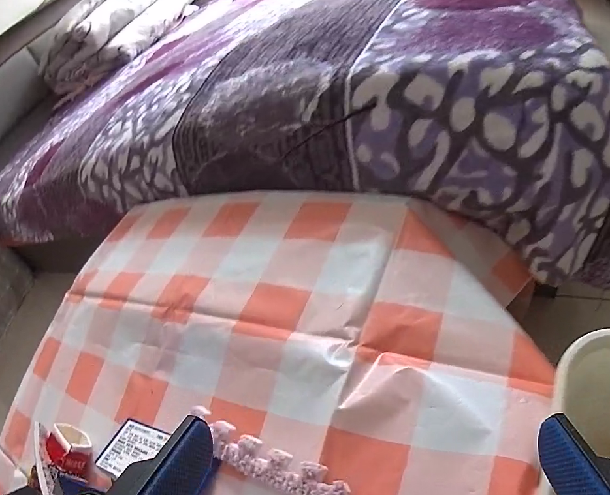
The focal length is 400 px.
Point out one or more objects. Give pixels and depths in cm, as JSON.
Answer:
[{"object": "pink foam strip", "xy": [280, 471], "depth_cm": 23.3}, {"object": "purple blanket", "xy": [378, 99], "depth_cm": 38.4}]

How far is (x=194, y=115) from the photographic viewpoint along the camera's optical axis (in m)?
0.517

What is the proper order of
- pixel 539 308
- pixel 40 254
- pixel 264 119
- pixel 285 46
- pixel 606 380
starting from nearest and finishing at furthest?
pixel 606 380 < pixel 264 119 < pixel 539 308 < pixel 285 46 < pixel 40 254

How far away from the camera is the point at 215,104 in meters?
0.502

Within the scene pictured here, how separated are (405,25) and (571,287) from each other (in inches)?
17.62

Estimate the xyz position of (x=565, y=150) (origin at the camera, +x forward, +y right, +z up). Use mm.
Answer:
(295, 222, 95)

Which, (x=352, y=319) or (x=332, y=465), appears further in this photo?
(x=352, y=319)

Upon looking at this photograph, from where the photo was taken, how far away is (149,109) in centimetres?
63.4

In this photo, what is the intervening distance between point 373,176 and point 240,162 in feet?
0.555

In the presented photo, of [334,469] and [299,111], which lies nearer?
[334,469]

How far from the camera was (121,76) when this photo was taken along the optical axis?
1.240 metres

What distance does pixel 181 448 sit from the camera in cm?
8.8

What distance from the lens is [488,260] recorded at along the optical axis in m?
0.404

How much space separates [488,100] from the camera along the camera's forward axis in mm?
330

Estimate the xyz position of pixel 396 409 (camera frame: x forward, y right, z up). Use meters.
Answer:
(0.243, 0.058, -0.106)

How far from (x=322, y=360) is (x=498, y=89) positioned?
0.287m

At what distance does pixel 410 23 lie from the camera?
1.550ft

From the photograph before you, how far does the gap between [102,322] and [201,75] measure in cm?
39.5
